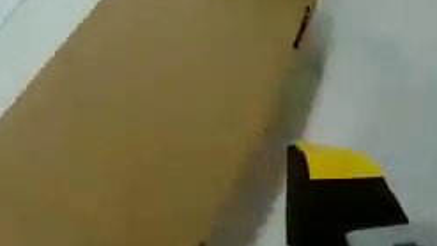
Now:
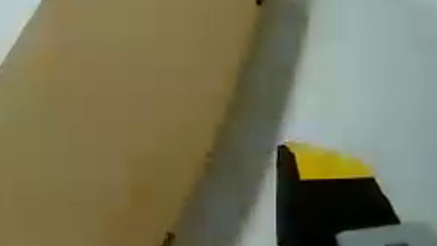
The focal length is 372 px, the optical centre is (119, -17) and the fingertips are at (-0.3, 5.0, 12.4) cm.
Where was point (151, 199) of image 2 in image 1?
[180, 215]
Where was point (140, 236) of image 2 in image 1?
out of view
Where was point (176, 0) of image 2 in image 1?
[224, 33]
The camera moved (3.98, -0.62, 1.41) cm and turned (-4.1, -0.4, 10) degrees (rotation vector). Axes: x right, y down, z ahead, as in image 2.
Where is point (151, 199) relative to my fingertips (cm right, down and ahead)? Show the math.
Match in image 1: (180, 215)
Lens distortion: too large to triangulate
Depth: about 15.7 cm
Right of the camera: about 1.5 cm
Down from the camera: about 10.4 cm
Offset = (right, down, depth) - fingertips = (1.5, 10.4, 15.7) - (-0.3, 5.0, 12.4) = (1.8, 5.4, 3.3) cm
Between the fingers? no
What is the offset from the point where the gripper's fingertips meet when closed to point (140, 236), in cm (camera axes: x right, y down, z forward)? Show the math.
Match in image 1: out of view, so can't triangulate
Depth: about 14.6 cm
Right of the camera: about 1.0 cm
Down from the camera: about 11.9 cm
Offset = (right, down, depth) - fingertips = (1.0, 11.9, 14.6) - (-0.3, 5.0, 12.4) = (1.3, 6.9, 2.2) cm
Between the fingers? no
